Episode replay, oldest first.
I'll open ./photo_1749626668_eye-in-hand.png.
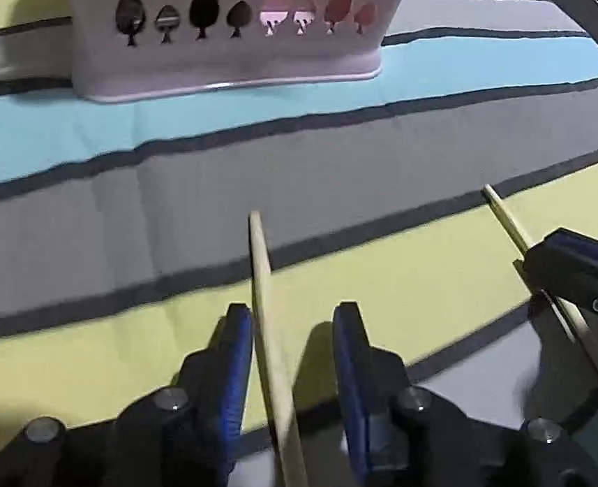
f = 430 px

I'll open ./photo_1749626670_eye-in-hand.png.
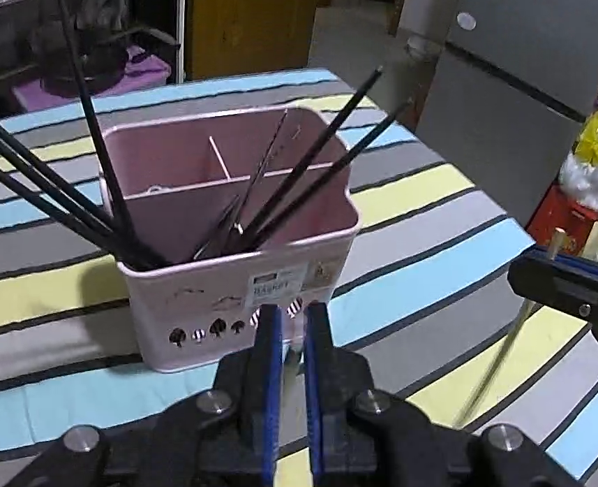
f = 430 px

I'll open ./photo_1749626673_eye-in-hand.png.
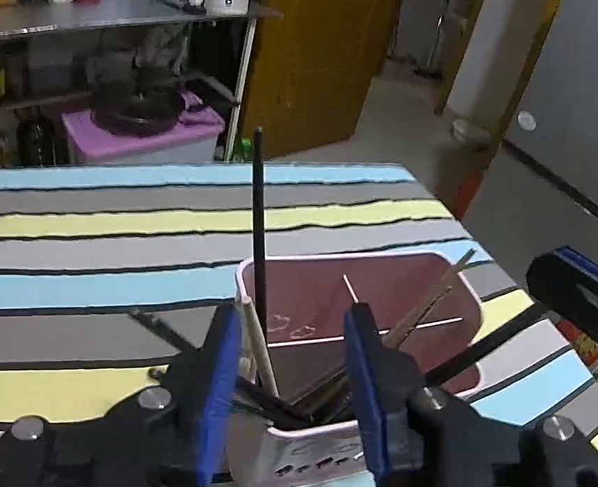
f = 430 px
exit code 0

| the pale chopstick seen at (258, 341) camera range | 20.6 centimeters. |
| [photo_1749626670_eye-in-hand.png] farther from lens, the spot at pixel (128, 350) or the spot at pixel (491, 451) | The spot at pixel (128, 350). |
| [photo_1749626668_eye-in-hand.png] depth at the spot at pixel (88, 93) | 15.0 centimeters. |
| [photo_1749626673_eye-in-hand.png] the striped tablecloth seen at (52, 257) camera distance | 36.4 centimeters. |
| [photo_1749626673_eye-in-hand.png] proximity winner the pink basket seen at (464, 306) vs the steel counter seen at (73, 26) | The pink basket. |
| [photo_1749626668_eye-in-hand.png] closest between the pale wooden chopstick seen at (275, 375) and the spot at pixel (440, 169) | The pale wooden chopstick seen at (275, 375). |
